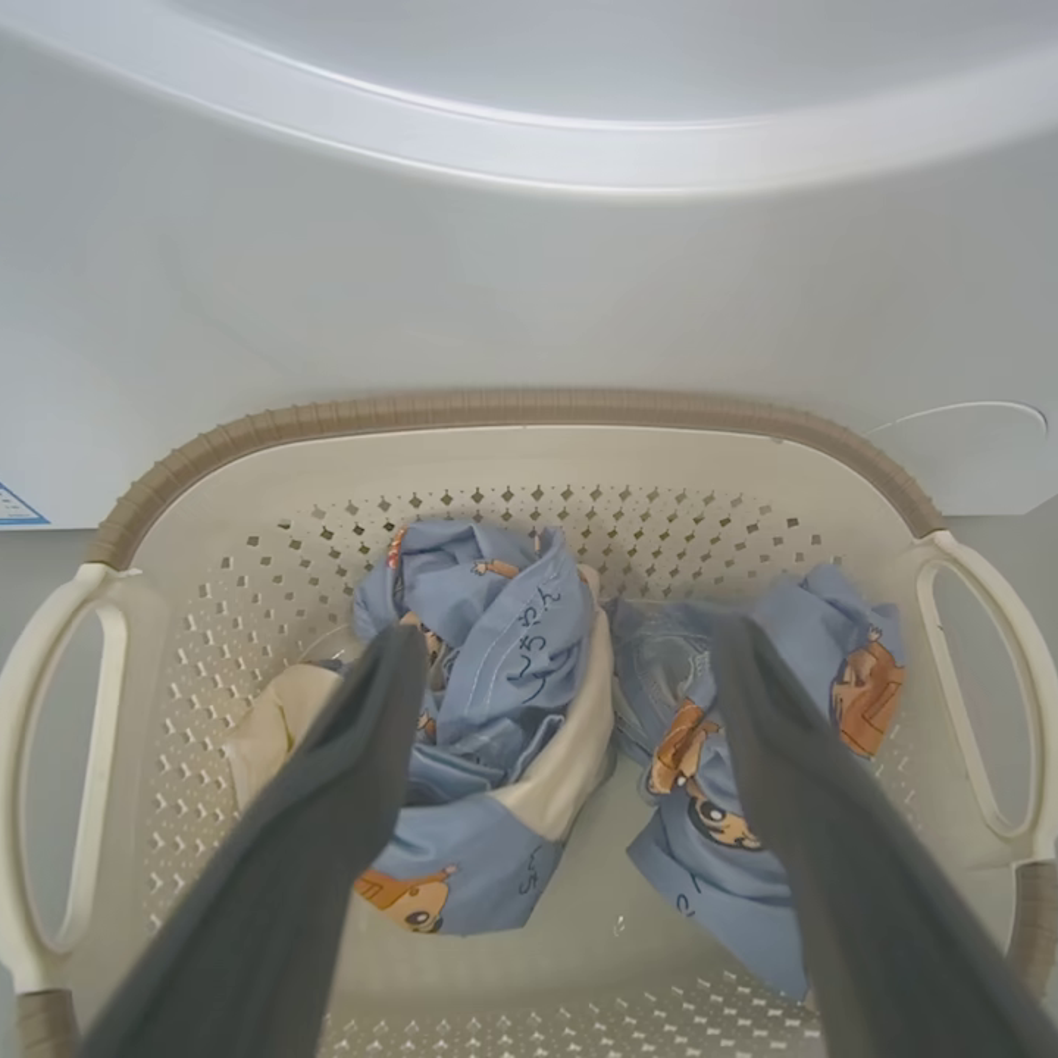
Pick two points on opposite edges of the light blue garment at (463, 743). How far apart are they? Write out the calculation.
Physical size ≈ 14.0 cm
Edge pixels: (449, 931), (481, 525)
Apparent size = √((481 - 449)² + (931 - 525)²) = 407 px
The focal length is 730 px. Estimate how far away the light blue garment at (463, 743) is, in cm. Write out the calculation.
Depth = focal length · physical size / apparent size = 730 · 14.0 / 407 = 25.1 cm
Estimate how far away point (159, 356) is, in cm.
22.8
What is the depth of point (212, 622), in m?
0.264
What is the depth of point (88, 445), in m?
0.267
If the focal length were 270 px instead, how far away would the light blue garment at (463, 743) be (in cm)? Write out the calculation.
Depth = focal length · physical size / apparent size = 270 · 14.0 / 407 = 9.3 cm
